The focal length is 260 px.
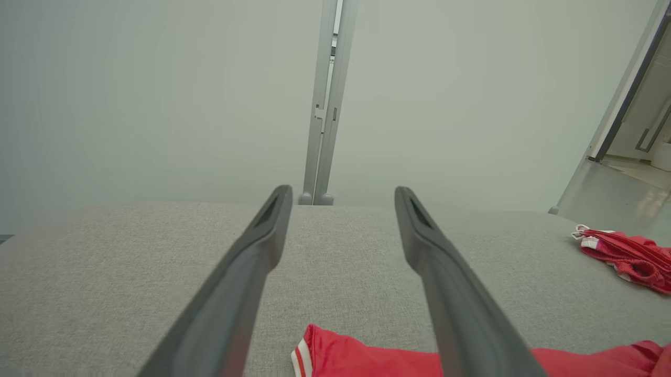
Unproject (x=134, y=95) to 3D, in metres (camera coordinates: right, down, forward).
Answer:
(-0.473, -0.195, 0.588)

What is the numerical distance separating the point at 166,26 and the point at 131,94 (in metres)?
0.180

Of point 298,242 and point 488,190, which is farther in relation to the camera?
point 488,190

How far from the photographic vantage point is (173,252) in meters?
0.307

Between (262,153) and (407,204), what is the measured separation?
0.657 metres

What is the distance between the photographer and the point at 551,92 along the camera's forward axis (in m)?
0.790

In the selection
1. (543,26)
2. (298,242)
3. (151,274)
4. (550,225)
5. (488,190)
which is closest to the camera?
(151,274)

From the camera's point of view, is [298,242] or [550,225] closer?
[298,242]

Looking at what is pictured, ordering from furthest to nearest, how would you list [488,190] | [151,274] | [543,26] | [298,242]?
[488,190], [543,26], [298,242], [151,274]

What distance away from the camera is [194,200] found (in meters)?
0.721

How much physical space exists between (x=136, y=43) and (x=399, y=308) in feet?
2.390

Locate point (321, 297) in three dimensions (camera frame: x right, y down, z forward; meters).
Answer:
(-0.015, 0.131, 0.276)

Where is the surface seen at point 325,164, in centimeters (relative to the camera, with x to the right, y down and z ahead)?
(-2.9, -4.1, 75.3)

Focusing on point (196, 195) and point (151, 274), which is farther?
point (196, 195)

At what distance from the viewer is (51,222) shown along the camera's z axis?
340 millimetres

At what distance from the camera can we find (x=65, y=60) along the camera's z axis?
53.2 centimetres

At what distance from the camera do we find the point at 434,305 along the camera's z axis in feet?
0.227

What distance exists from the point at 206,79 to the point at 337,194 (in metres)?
0.471

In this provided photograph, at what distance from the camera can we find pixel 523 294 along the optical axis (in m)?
0.323

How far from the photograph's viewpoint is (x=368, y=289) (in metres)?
0.295

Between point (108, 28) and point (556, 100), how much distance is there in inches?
49.10

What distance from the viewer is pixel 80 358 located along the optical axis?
0.187 meters

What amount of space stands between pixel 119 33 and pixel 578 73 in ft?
4.182
